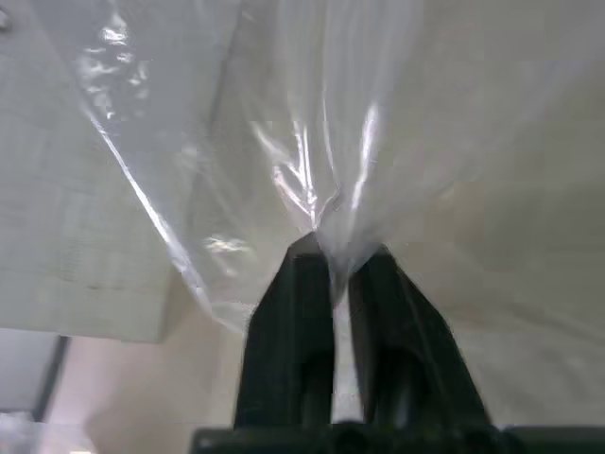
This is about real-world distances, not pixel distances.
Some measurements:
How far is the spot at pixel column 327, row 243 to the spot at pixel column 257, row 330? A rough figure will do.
26 mm.
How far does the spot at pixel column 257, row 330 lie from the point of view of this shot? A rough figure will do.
66 mm.
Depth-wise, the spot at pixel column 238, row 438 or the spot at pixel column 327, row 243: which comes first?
The spot at pixel column 238, row 438.
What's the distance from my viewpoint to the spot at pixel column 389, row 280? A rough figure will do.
72 mm.
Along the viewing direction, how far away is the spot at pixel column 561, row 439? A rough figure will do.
50 mm.
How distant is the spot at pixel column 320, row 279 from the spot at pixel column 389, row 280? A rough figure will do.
13 mm.
